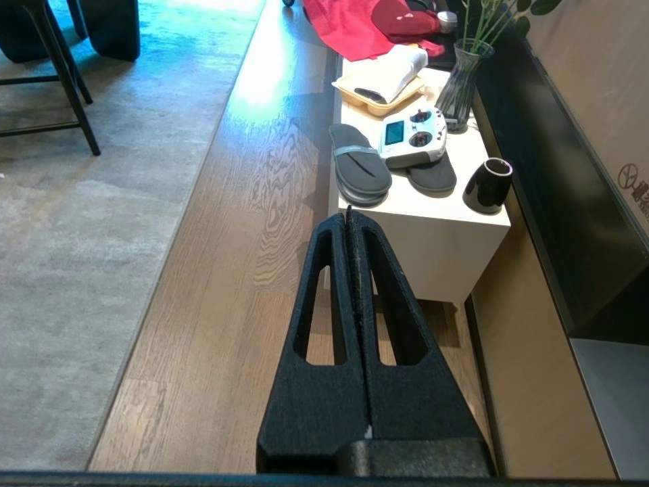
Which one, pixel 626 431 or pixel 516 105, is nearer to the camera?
pixel 626 431

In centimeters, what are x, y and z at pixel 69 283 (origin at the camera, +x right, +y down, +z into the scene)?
(-70.9, 11.1, 117.2)

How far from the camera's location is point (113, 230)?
51.67 inches

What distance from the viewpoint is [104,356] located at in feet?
3.43

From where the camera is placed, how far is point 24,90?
1.75m

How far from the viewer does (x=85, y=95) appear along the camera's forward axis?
171.7 centimetres

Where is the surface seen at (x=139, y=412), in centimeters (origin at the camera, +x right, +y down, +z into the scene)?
(-42.6, 38.8, 97.2)

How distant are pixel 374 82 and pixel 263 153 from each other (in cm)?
61.0

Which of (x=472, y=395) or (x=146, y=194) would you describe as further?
(x=146, y=194)

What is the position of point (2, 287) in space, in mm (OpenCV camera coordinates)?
(-880, 120, 1138)

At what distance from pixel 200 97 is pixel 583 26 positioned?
4.745 ft

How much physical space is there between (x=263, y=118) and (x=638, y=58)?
1.34 metres

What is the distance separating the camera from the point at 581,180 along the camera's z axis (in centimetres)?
84.0

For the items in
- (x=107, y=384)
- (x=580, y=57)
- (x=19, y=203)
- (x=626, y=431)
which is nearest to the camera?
(x=626, y=431)

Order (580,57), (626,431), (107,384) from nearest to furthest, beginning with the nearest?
(626,431)
(580,57)
(107,384)

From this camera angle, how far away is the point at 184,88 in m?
1.88

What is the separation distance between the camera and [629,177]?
73.1 cm

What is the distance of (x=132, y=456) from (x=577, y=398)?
0.89 meters

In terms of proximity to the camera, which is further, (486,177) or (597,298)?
(486,177)

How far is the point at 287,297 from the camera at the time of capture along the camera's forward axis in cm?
124.6

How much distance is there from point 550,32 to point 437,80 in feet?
1.21

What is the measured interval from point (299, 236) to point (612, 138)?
0.86 m

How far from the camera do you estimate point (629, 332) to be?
0.80 metres
